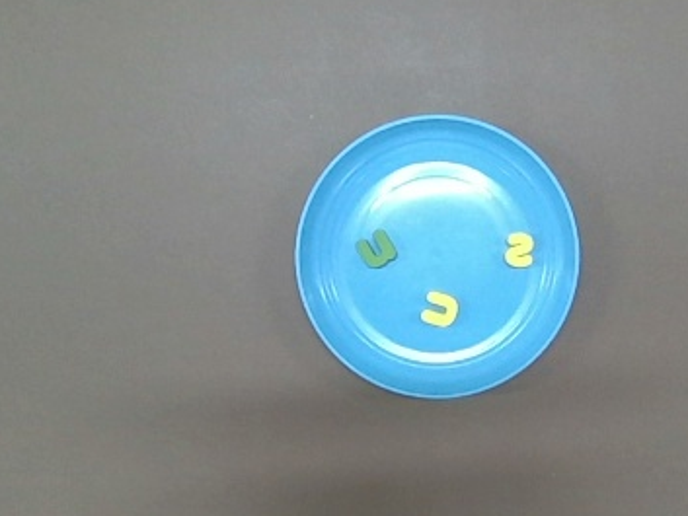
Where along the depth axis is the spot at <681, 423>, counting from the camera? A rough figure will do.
54cm
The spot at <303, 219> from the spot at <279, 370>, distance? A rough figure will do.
12cm
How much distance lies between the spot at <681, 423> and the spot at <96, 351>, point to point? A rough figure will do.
44cm
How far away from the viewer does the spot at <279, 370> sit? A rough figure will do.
56cm
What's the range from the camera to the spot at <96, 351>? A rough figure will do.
57cm
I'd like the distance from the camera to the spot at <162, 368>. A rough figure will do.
57cm
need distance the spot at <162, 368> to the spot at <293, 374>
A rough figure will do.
10cm
